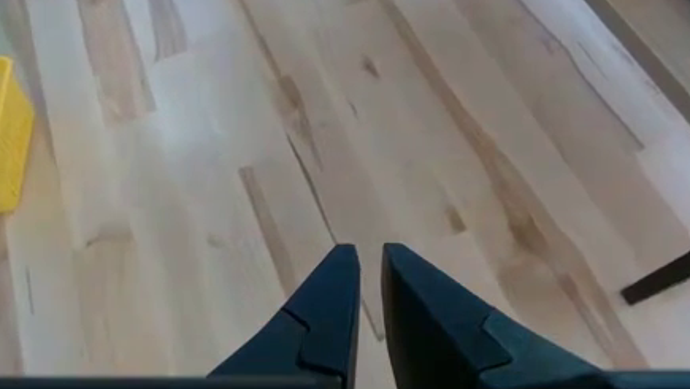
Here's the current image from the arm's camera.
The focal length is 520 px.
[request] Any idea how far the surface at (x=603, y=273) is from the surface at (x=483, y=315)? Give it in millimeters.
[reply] 308 millimetres
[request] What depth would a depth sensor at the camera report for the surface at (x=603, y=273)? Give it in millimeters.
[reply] 341 millimetres
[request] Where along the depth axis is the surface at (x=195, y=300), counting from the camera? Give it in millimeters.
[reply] 348 millimetres
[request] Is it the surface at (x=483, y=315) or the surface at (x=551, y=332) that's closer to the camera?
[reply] the surface at (x=483, y=315)
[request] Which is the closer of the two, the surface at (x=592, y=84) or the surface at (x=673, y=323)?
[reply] the surface at (x=673, y=323)
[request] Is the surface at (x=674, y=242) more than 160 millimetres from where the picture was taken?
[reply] yes
